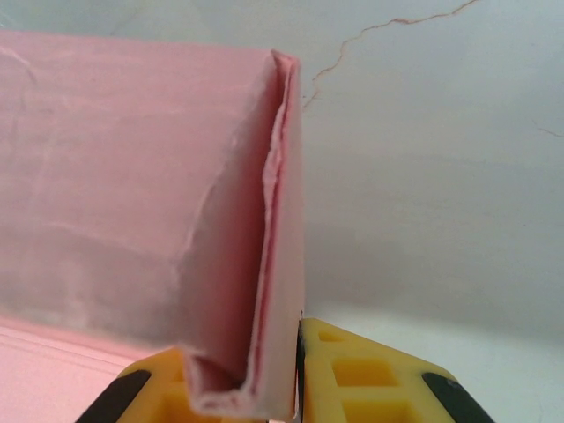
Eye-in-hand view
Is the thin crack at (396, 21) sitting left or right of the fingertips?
right
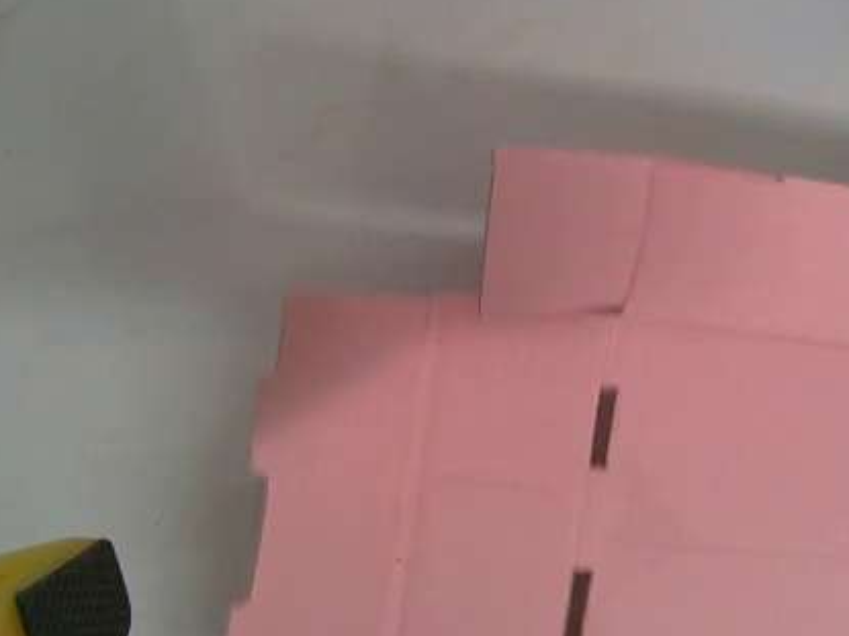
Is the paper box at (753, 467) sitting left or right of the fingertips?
right
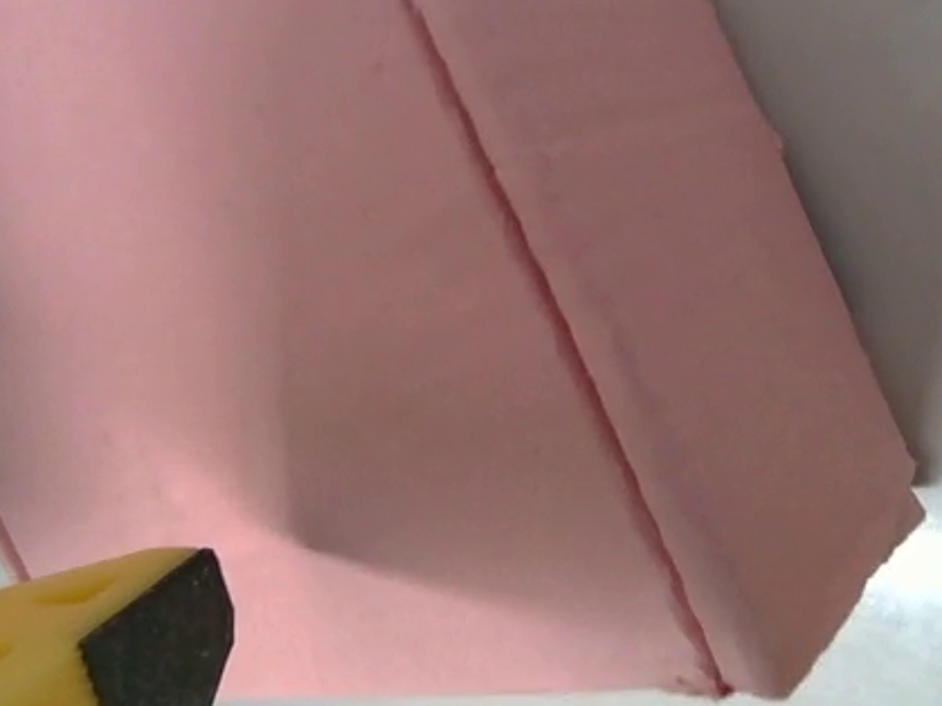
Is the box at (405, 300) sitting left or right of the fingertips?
left
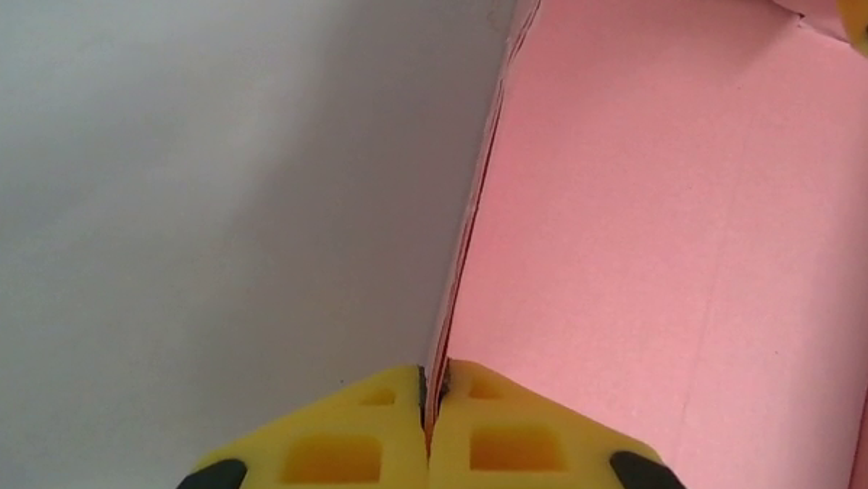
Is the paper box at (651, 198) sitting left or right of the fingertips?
right
